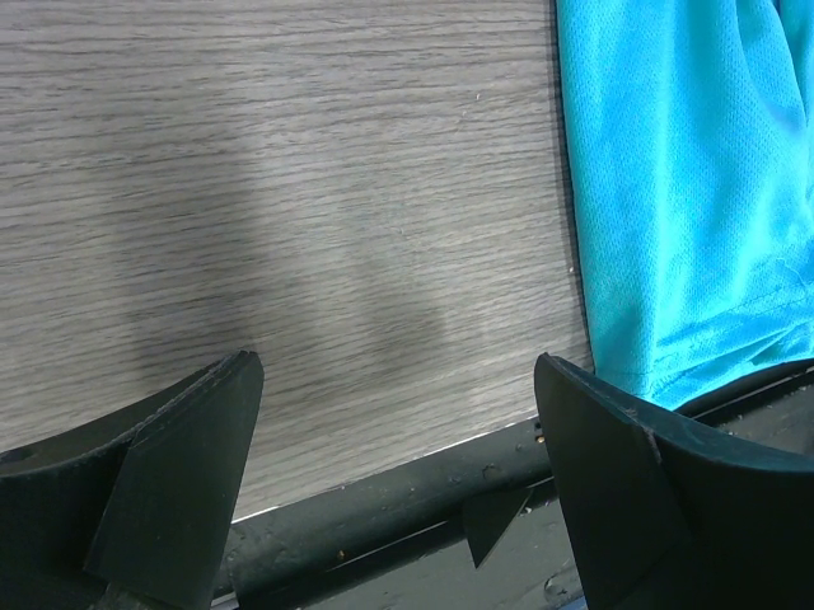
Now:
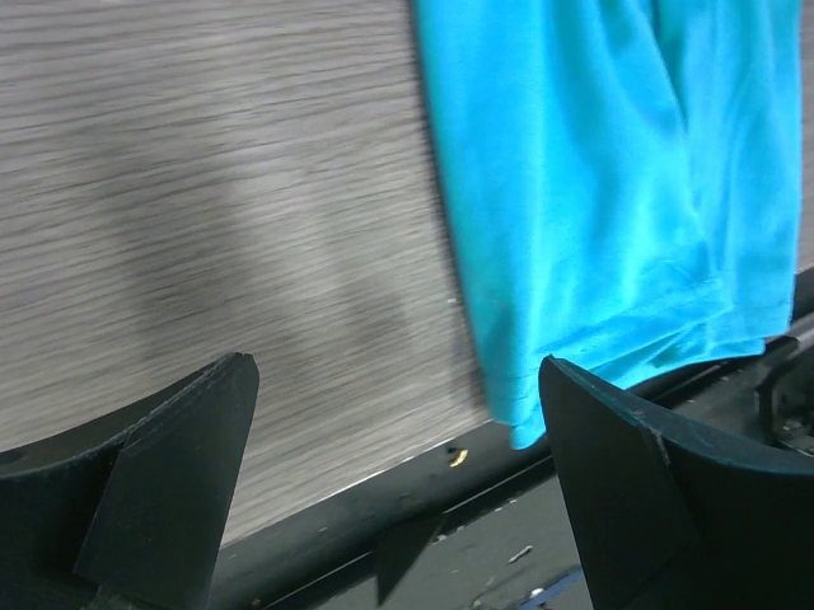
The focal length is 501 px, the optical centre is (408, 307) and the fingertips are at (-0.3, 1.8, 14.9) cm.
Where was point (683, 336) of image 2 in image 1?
[787, 334]
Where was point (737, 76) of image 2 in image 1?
out of view
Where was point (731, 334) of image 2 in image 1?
out of view
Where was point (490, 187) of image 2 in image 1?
[622, 186]
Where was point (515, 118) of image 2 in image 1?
[647, 116]
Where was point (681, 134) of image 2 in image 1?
[803, 131]
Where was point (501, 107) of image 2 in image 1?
[635, 105]
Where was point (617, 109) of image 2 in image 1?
[747, 106]
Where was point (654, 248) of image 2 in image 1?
[766, 245]
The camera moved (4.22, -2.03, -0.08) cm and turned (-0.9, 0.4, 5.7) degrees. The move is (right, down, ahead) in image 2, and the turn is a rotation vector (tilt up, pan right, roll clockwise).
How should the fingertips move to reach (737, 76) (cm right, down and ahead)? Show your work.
In image 1: out of view, so can't triangulate
Depth by eye ≈ 23.0 cm
Right of the camera ≈ 15.3 cm
Down from the camera ≈ -10.8 cm
From the fingertips = (right, down, depth) - fingertips = (15.3, -10.8, 23.0) - (-0.3, 1.8, 14.9) = (15.6, -12.6, 8.1) cm
Is that point where the fingertips would close? no
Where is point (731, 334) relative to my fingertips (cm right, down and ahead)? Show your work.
In image 1: out of view, so can't triangulate
Depth by eye ≈ 25.2 cm
Right of the camera ≈ 16.5 cm
Down from the camera ≈ 1.4 cm
From the fingertips = (right, down, depth) - fingertips = (16.5, 1.4, 25.2) - (-0.3, 1.8, 14.9) = (16.8, -0.4, 10.3) cm
Is that point where the fingertips would close? no
